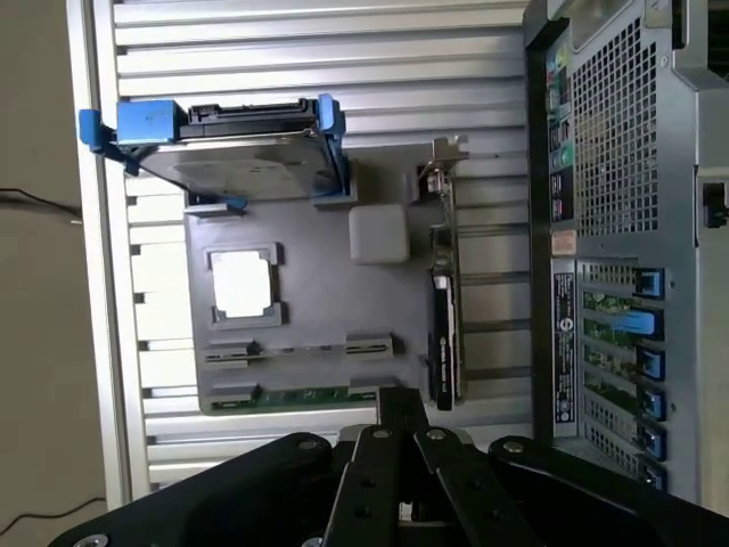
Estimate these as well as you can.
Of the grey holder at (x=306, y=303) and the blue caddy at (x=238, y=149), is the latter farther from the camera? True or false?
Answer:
False
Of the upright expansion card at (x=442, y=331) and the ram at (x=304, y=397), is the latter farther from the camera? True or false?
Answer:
True
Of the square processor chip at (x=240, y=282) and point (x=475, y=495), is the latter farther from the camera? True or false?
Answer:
False
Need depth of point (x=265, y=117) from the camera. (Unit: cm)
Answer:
20.6 centimetres
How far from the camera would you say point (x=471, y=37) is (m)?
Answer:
0.364 metres
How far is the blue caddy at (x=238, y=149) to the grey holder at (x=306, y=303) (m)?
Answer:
0.167 metres
